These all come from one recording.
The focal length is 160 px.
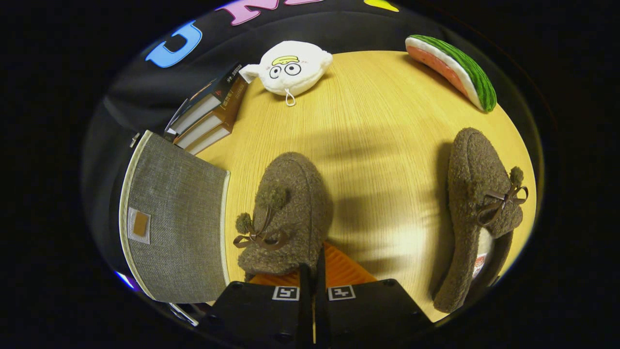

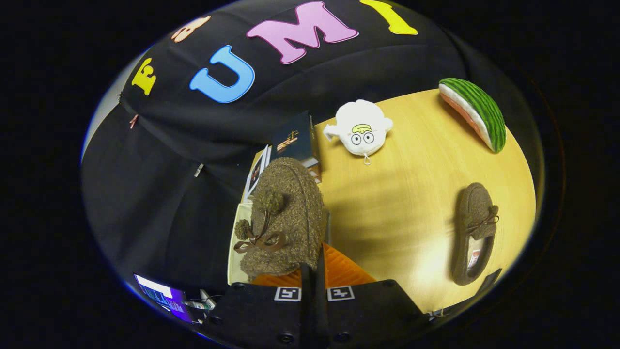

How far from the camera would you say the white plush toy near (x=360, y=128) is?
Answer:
388 millimetres
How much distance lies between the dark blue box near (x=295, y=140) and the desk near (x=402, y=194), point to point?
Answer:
358 millimetres
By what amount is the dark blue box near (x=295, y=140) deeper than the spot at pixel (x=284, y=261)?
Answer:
389 millimetres
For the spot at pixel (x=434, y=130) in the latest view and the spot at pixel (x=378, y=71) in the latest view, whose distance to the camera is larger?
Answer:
the spot at pixel (x=378, y=71) in the latest view
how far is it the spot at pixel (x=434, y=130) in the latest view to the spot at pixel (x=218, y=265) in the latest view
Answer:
1373 millimetres
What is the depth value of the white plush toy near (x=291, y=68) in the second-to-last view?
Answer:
216 millimetres
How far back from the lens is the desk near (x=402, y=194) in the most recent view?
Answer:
336 millimetres
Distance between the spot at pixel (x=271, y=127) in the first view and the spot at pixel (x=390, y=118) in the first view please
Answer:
206 millimetres
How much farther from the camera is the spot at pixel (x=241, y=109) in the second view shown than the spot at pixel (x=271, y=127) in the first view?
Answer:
423 millimetres
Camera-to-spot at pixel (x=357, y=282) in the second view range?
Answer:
75 millimetres
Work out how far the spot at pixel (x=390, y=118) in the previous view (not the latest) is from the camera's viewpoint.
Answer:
197 millimetres
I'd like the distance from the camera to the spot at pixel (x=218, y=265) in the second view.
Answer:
786 millimetres
